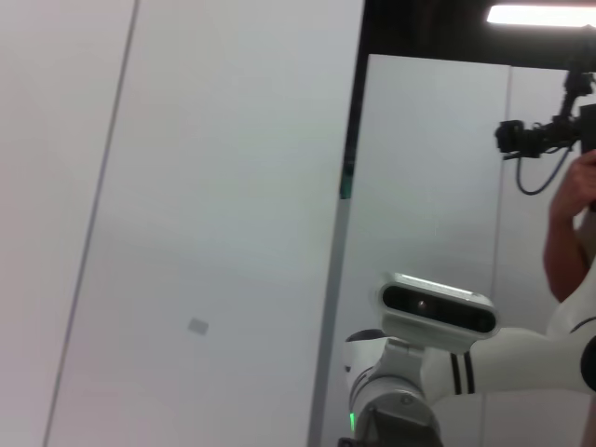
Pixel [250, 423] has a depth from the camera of 89.3 cm.
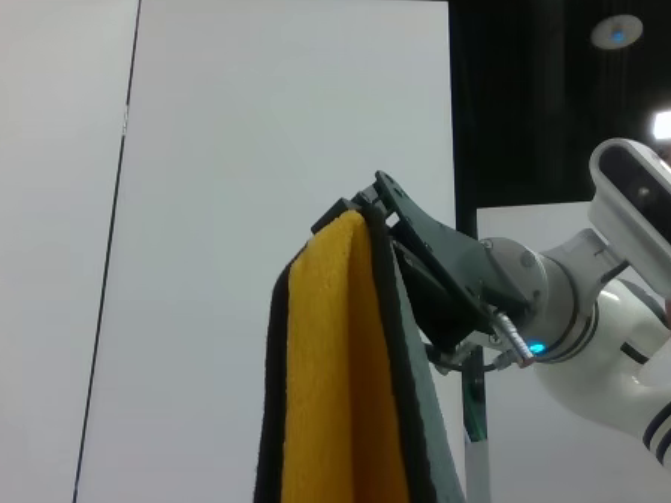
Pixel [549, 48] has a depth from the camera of 379.5 cm.
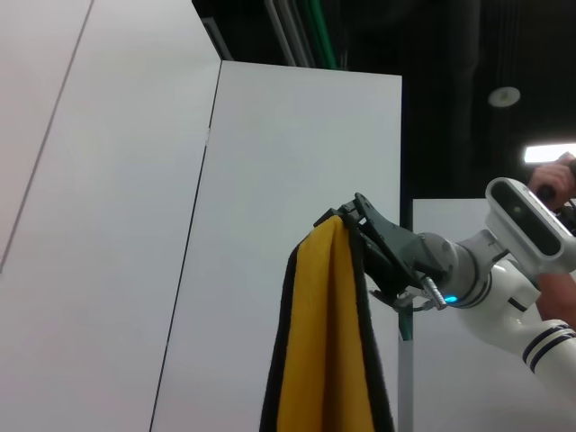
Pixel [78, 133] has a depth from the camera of 73.1 cm.
